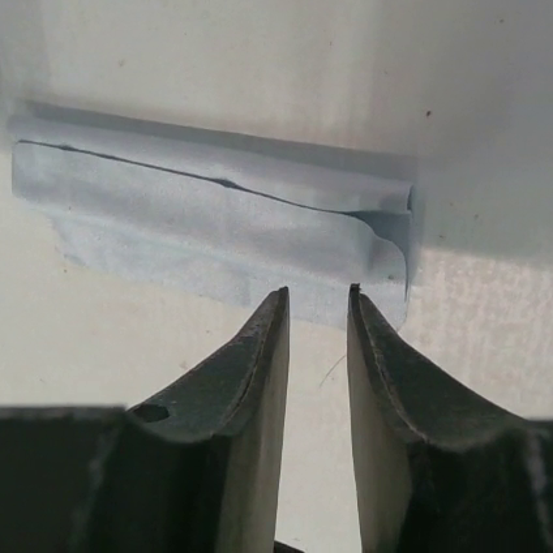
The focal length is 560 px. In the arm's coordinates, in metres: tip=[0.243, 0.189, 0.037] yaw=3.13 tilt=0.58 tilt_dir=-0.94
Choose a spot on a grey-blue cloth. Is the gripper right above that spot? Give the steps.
Grey-blue cloth: at (227, 223)
Going straight down, the gripper lands at: (346, 265)
Gap right in the image: about -0.040 m
Gap up in the image: about 0.007 m
Image right, in the arm's axes = (cos(yaw), sin(yaw)) = (cos(3.13), sin(3.13)) = (-1.000, 0.012)
Image up, in the arm's axes = (-sin(yaw), cos(yaw)) = (-0.012, -1.000)
Move = gap right * image right + gap up * image up = -0.040 * (-1.000, 0.012) + 0.007 * (-0.012, -1.000) = (0.040, -0.007) m
Target = tip + move = (0.243, 0.189) + (0.040, -0.007) = (0.283, 0.182) m
Distance to move = sqrt(0.040^2 + (-0.007)^2) = 0.041 m
Lined up (within 0.02 m)? 0.041 >= 0.02, so no
